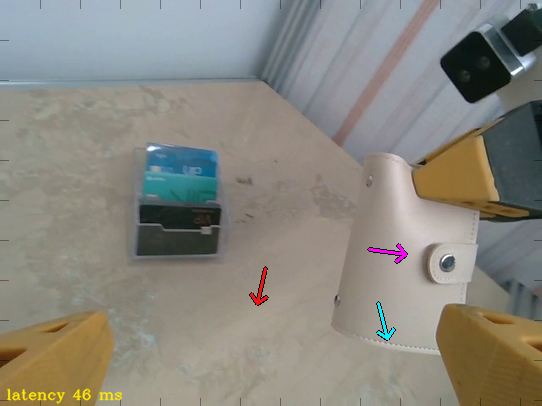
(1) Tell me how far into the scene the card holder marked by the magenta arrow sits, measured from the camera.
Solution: It's about 177mm away.
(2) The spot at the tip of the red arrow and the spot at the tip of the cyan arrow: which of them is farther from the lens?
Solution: The spot at the tip of the red arrow is further.
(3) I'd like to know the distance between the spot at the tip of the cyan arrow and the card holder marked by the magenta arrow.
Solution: ~47mm
